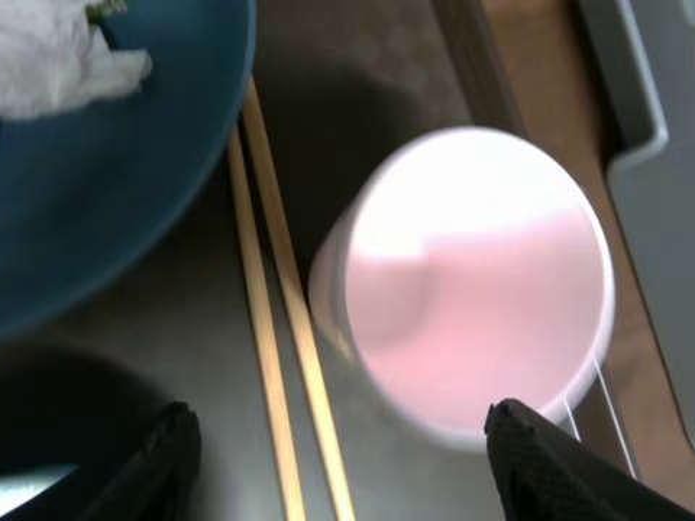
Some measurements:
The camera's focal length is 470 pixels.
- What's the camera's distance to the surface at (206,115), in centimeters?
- approx. 14.7 centimeters
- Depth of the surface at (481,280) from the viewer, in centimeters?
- approx. 15.5 centimeters
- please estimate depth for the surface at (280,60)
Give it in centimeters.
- approx. 19.5 centimeters
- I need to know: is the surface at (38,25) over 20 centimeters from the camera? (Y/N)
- N
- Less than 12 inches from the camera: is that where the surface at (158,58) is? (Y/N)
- Y
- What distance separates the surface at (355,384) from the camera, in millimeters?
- approx. 191 millimeters
